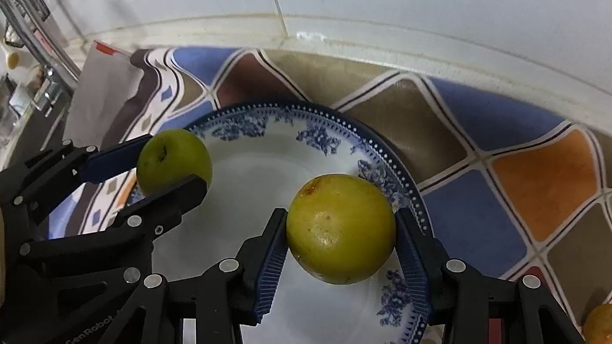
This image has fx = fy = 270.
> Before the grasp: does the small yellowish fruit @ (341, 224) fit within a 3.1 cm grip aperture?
No
